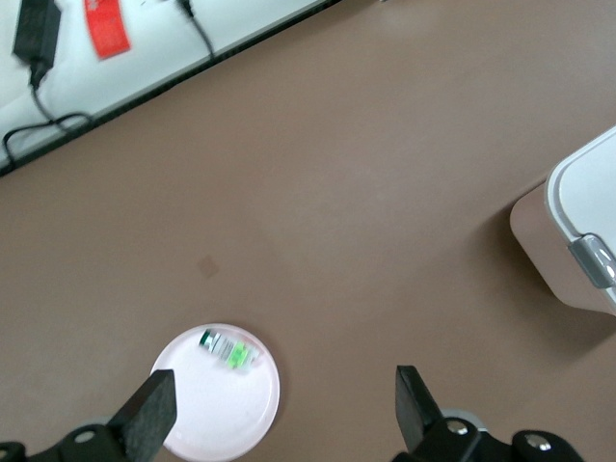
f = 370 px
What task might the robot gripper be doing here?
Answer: Possibly picking up or placing a small object
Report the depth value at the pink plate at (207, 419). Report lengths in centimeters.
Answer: 53.0
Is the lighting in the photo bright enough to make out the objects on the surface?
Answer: Yes, the scene is evenly lit and the objects are easy to make out.
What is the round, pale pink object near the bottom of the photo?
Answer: It is a small plate or shallow dish.
